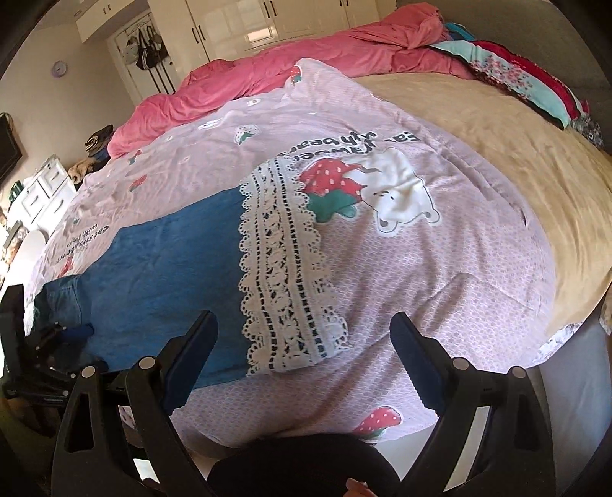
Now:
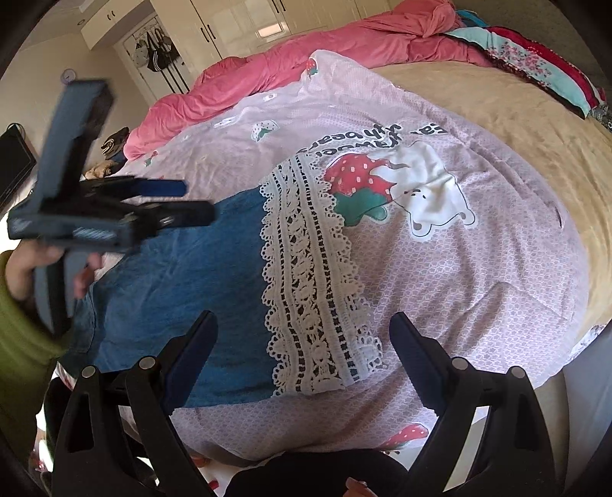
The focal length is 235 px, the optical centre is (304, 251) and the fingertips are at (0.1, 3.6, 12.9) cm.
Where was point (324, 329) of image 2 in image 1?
[294, 310]
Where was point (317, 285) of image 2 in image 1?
[288, 272]
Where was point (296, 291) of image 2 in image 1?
[270, 278]
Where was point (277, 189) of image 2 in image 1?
[256, 189]
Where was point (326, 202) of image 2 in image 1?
[300, 200]
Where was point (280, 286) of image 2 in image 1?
[256, 274]
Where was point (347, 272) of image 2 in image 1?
[316, 261]
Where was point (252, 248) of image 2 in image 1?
[231, 242]
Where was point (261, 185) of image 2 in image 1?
[241, 185]
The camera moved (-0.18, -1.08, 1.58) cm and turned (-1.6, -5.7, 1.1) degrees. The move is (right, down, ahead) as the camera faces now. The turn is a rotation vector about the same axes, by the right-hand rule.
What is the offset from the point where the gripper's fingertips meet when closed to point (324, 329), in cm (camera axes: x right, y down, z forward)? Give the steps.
Same point in image 1: (294, 310)
Lens distortion: small
Corrected for the turn = (294, 310) rotated by (1.6, 5.7, -1.1) degrees = (318, 303)
Parallax in y = 303 - 329 = -26 px
Pixels from centre = 303 - 251 = 52 px
Depth = (focal length · move down - pixels from centre · move ahead) / parallax = (235 · (-1.08) - 52 · 1.58) / (-26) = (-253.8 - 82.16) / (-26) = -335.96 / (-26) = 12.9 cm
Right of the camera ≈ 1.2 cm
Down from the camera ≈ 4.4 cm
Offset = (right, down, depth) - fingertips = (1.2, 4.4, 12.9) - (0.1, 3.6, 12.9) = (1.1, 0.8, 0.0) cm
Between the fingers? yes
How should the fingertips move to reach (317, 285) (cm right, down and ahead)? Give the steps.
Same point in image 1: (288, 272)
Lens distortion: small
Corrected for the turn = (288, 272) rotated by (1.6, 5.7, -1.1) degrees = (312, 265)
Parallax in y = 265 - 285 = -20 px
Pixels from centre = 265 - 251 = 14 px
Depth = (focal length · move down - pixels from centre · move ahead) / parallax = (235 · (-1.08) - 14 · 1.58) / (-20) = (-253.8 - 22.12) / (-20) = -275.92 / (-20) = 13.8 cm
Right of the camera = (x - centre x) · depth / focal length = (317 - 304) · 13.8 / 235 = 0.8 cm
Down from the camera = (y - centre y) · depth / focal length = (285 - 251) · 13.8 / 235 = 2.0 cm
Offset = (right, down, depth) - fingertips = (0.8, 2.0, 13.8) - (0.1, 3.6, 12.9) = (0.7, -1.6, 0.9) cm
Between the fingers? maybe
